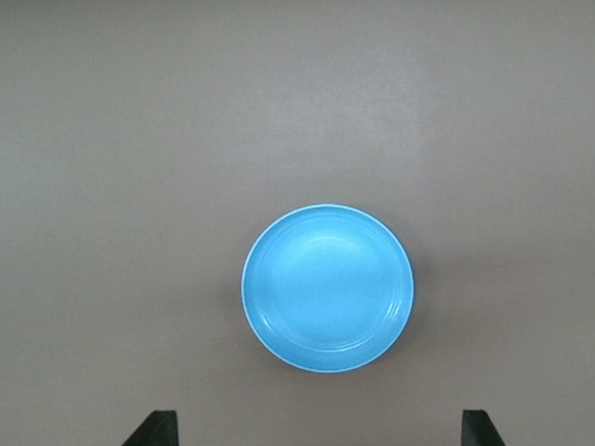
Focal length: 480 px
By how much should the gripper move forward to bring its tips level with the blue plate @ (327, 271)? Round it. 0.41m
